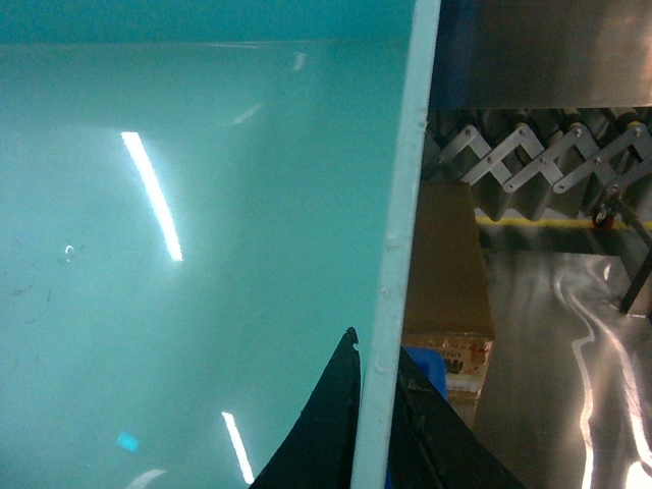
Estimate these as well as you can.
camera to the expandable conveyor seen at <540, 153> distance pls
roughly 938 mm
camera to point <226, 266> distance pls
roughly 167 mm
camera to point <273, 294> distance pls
roughly 162 mm
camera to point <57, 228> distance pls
roughly 181 mm
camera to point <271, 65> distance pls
roughly 174 mm
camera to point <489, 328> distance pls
roughly 642 mm
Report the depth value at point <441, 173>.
roughly 1015 mm
